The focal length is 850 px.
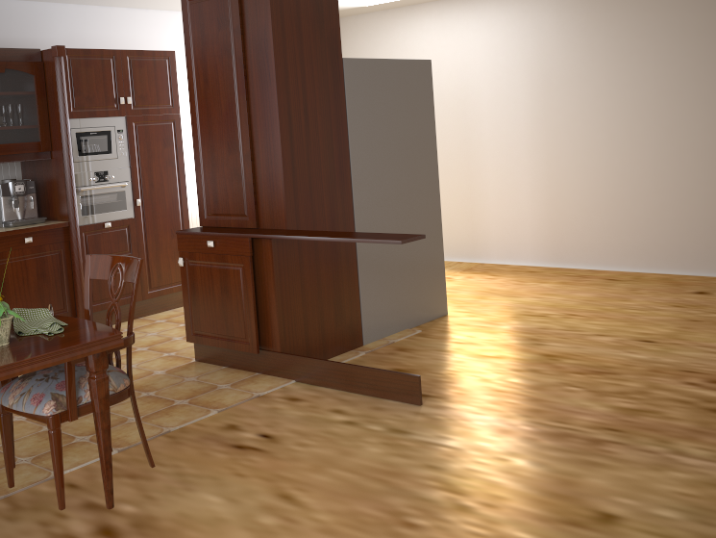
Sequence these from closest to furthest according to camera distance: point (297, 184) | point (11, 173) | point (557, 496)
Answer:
point (557, 496) → point (297, 184) → point (11, 173)

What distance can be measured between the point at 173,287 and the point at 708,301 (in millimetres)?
3948

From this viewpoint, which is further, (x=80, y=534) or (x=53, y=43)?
(x=53, y=43)

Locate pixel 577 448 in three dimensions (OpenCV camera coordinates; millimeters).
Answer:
(884, 715, 3506)

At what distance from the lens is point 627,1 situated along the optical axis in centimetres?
657

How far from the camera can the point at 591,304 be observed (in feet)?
19.4

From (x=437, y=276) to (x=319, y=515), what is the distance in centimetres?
293

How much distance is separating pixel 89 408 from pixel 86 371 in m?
0.13

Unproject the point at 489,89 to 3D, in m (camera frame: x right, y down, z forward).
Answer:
(1.19, -1.62, 7.52)

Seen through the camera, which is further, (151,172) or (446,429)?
(151,172)

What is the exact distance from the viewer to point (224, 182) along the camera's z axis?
496 cm

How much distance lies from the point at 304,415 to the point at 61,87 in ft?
10.3

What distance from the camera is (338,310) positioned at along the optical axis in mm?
5079

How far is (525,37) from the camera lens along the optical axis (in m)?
7.20

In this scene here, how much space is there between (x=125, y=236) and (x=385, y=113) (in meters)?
2.31

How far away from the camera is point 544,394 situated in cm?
417

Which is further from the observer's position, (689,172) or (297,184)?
(689,172)

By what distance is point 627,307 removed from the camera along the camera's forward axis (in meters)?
5.76

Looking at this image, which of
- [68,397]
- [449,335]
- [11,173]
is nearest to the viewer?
[68,397]

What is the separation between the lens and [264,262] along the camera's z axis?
185 inches

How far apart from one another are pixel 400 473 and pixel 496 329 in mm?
2210

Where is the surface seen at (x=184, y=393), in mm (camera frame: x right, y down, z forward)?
(-919, 648, 4611)

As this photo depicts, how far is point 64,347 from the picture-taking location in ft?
8.43
